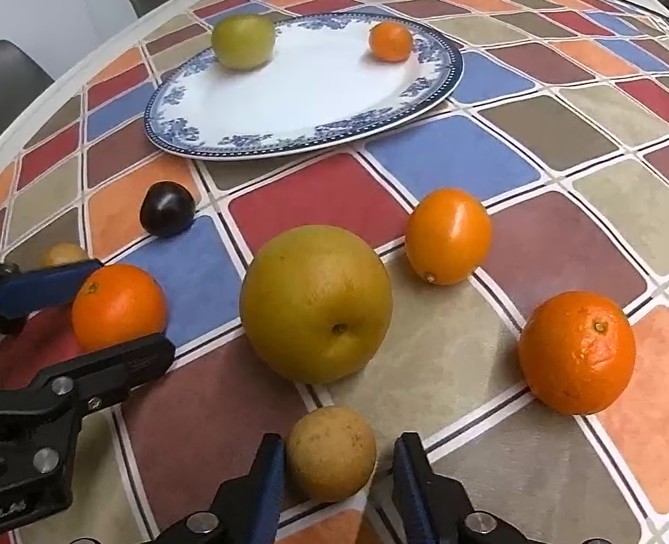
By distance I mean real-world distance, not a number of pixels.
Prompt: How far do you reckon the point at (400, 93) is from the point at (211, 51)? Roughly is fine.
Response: Straight-line distance, the point at (400, 93) to the point at (211, 51): 18 cm.

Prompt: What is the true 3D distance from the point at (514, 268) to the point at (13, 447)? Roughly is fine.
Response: Between the point at (514, 268) and the point at (13, 447), the distance is 18 cm.

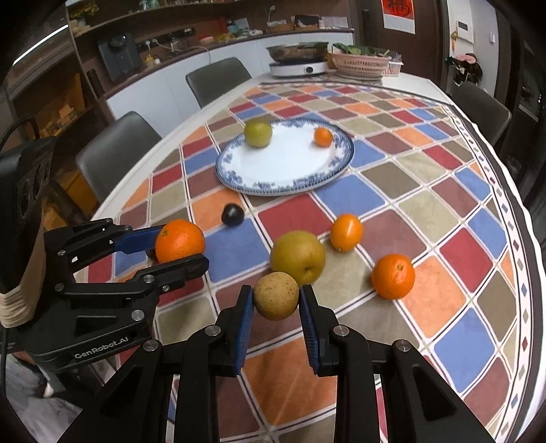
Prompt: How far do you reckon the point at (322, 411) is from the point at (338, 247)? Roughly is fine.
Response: Straight-line distance, the point at (322, 411) to the point at (338, 247): 15 cm.

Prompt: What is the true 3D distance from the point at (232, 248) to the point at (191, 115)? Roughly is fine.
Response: Between the point at (232, 248) and the point at (191, 115), the distance is 124 cm.

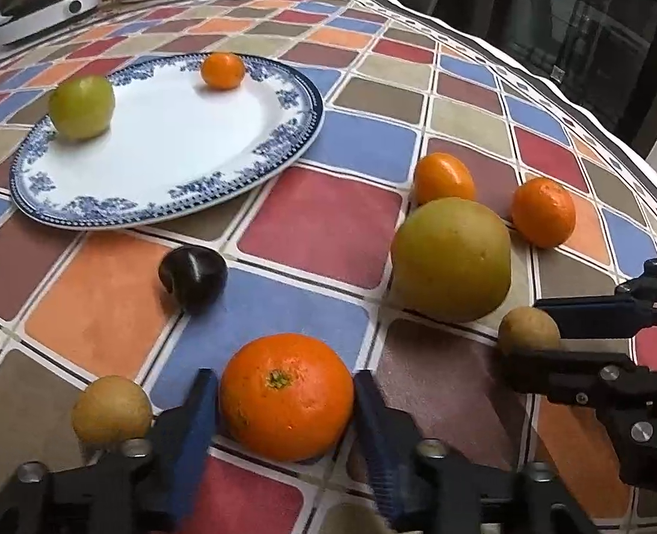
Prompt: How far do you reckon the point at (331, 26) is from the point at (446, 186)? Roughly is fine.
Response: Straight-line distance, the point at (331, 26) to the point at (446, 186): 36 cm.

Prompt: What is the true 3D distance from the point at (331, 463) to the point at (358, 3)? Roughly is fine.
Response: Between the point at (331, 463) and the point at (358, 3), the distance is 67 cm.

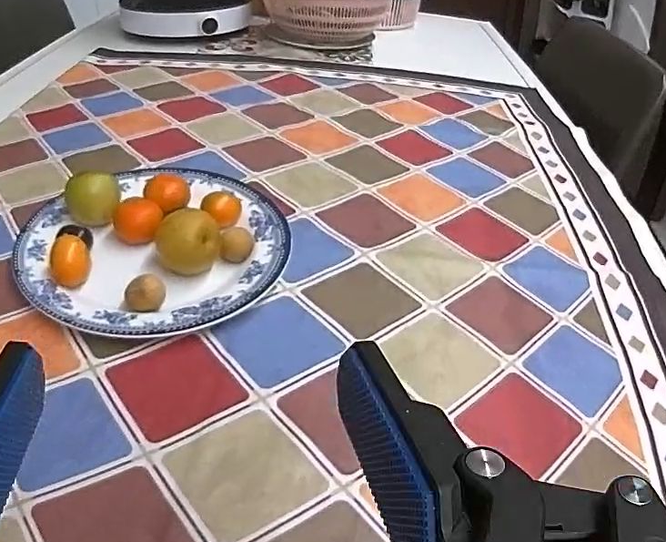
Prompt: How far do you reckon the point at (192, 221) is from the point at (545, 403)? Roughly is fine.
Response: Straight-line distance, the point at (192, 221) to the point at (545, 403): 27 cm.

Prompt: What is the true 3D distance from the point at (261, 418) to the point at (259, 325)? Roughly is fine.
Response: Between the point at (261, 418) and the point at (259, 325), the distance is 8 cm.

